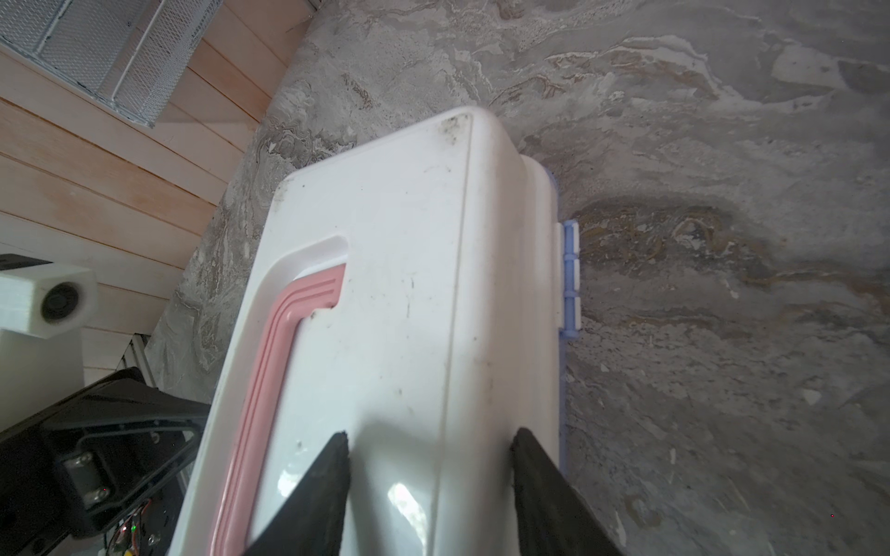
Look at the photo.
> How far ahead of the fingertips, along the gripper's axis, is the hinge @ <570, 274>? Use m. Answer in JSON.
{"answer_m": 0.056}
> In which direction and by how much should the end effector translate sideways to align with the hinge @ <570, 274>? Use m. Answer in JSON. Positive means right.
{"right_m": 0.065}
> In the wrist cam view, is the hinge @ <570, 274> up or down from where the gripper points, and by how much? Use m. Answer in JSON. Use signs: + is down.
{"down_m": -0.027}
